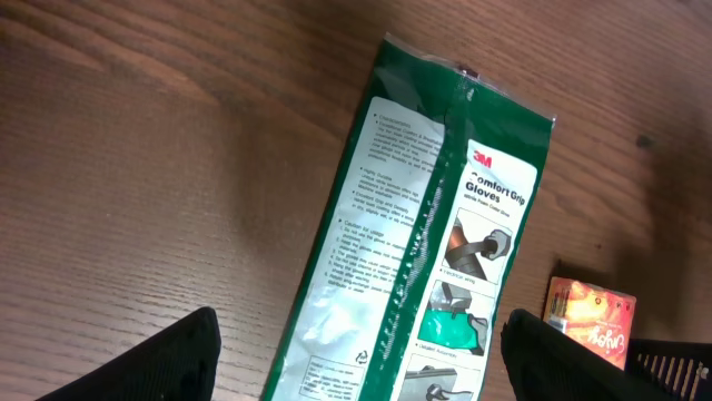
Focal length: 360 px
Quick one: gripper-relative move to the package @ 386,340, all three components?
[A] right: 1.7 cm, down: 9.8 cm, forward: 8.7 cm [B] right: 1.7 cm, up: 9.8 cm, forward: 8.7 cm
[A]
